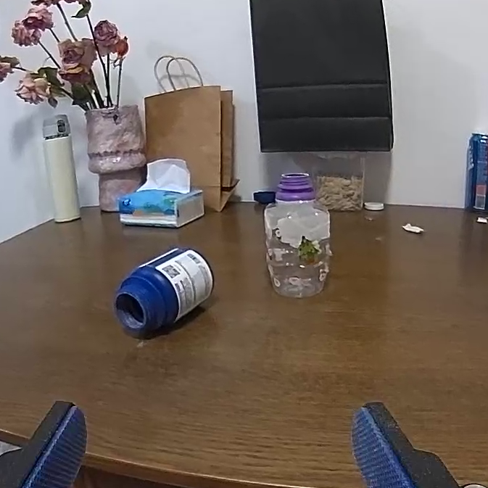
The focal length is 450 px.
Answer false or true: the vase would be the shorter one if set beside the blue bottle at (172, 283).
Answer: false
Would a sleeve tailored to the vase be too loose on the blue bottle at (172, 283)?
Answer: yes
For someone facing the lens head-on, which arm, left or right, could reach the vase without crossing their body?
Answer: right
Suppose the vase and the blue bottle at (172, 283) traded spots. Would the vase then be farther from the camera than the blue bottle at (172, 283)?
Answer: no
